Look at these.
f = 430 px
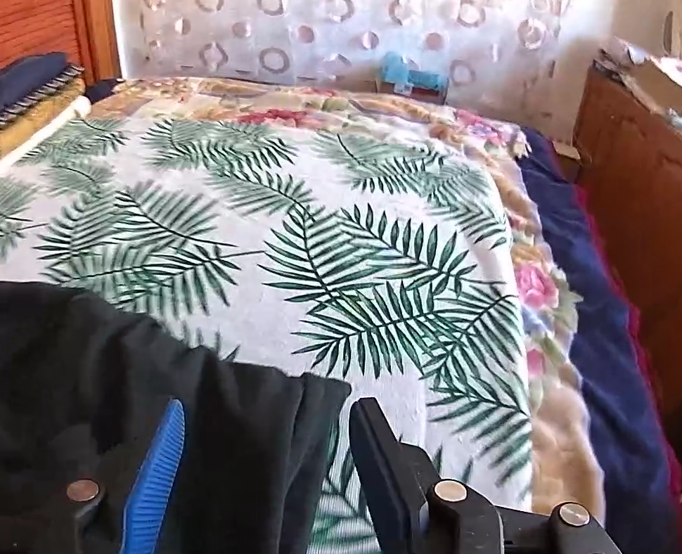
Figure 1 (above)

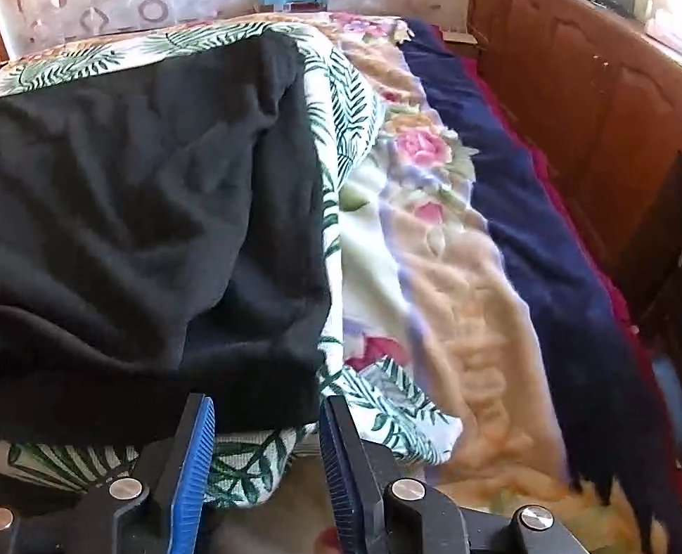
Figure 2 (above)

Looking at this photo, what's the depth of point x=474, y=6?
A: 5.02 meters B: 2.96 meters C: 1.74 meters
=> C
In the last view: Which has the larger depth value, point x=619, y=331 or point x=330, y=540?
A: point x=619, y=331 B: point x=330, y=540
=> A
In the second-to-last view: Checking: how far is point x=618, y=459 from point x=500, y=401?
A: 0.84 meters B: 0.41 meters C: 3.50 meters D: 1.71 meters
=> B
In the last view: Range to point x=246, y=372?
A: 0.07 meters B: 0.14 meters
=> B
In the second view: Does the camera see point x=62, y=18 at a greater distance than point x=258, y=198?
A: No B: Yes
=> B
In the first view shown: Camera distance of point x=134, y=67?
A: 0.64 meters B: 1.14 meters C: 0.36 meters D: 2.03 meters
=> D
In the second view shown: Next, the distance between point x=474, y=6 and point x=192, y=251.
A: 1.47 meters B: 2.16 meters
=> B
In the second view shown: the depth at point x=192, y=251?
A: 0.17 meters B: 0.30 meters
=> A
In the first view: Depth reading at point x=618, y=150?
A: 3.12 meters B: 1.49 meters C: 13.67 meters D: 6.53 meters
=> B
